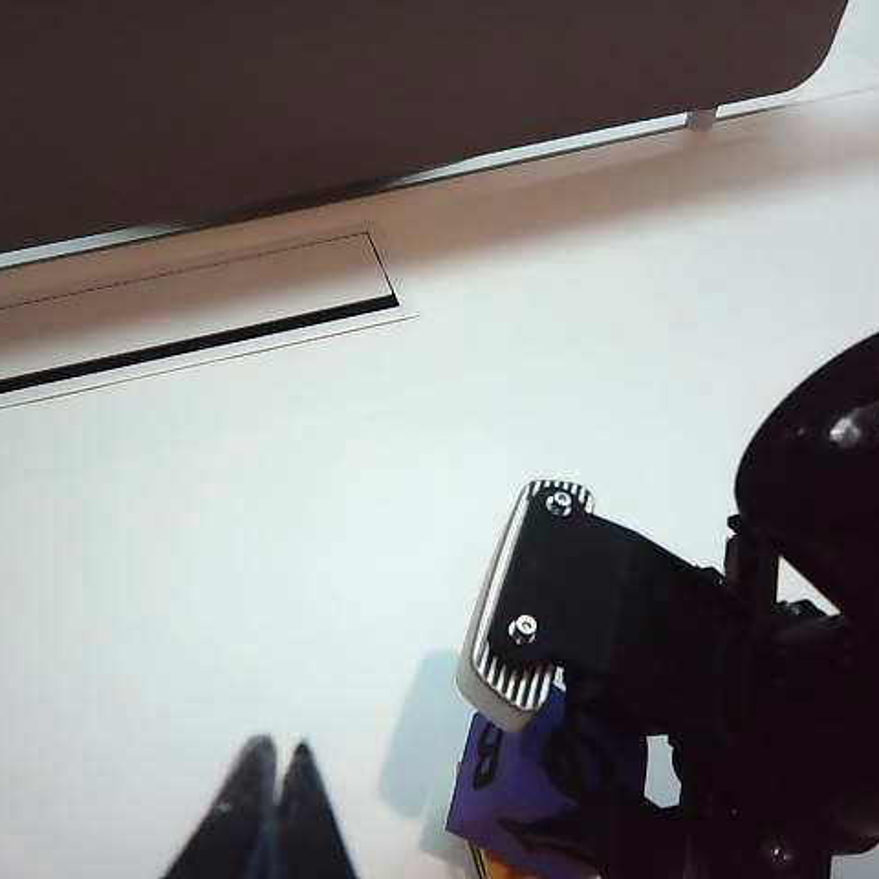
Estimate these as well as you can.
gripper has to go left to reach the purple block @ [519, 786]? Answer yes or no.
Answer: No.
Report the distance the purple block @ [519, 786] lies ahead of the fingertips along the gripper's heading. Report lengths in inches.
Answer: 5.6 in.
